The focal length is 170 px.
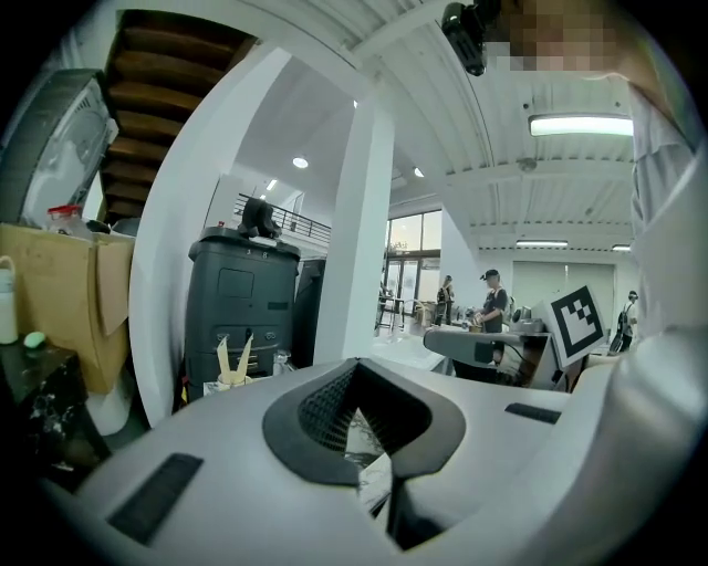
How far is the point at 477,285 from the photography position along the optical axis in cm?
455.7

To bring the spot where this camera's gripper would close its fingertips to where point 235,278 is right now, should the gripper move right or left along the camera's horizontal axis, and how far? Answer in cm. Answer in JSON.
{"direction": "left", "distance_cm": 55.2}

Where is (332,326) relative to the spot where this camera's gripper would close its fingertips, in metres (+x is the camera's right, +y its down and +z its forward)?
(-0.121, 0.191, 0.694)

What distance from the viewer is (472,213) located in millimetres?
2906

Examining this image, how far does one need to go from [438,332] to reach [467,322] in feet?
8.063

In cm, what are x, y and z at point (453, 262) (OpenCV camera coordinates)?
(332.5, -51.2, 520.3)

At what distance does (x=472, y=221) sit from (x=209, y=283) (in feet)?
14.425

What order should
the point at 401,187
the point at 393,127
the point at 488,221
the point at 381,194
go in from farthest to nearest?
the point at 401,187, the point at 488,221, the point at 393,127, the point at 381,194

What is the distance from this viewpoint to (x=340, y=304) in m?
0.783

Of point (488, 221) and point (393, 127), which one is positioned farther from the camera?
point (488, 221)

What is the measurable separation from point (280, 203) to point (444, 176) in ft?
20.223

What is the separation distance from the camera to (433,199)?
5928mm

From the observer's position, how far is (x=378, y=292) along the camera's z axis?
878 mm

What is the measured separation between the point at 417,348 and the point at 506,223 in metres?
3.759

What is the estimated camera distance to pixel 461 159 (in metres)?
1.678

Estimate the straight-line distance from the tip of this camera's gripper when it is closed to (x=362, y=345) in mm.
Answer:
753

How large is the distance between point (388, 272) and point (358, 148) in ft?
22.036

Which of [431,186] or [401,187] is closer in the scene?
[431,186]

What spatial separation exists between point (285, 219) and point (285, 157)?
90.69 inches

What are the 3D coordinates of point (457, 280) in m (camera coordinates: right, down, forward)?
(3.376, 0.090, 5.022)

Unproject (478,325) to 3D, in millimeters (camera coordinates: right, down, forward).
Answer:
(1648, 646, 1896)

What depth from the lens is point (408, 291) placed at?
6.550m

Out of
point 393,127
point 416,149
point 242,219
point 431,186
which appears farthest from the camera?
point 431,186

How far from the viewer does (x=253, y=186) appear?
523.9 cm

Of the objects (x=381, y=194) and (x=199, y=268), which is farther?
(x=381, y=194)

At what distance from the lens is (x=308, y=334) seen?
1184mm

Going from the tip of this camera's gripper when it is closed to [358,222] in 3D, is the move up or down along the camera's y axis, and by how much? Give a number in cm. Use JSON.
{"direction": "up", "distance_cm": 31.4}
